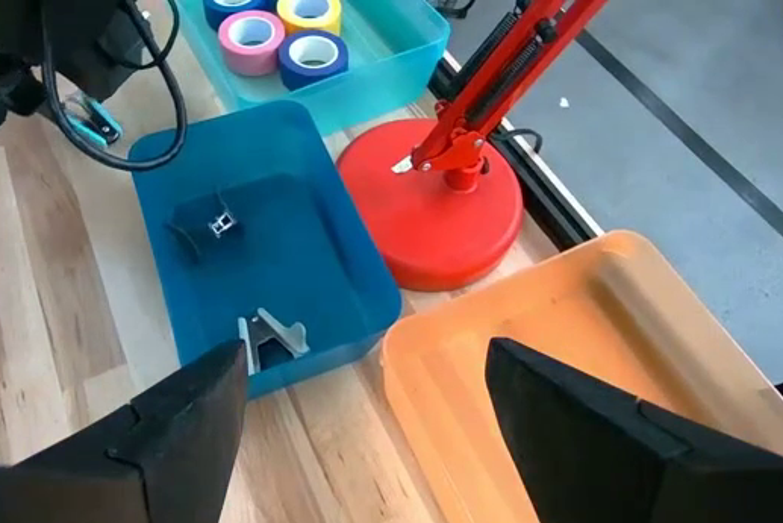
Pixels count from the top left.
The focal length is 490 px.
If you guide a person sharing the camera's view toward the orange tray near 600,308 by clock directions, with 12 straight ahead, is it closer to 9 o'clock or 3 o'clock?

3 o'clock

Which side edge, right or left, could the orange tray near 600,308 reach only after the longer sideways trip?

left

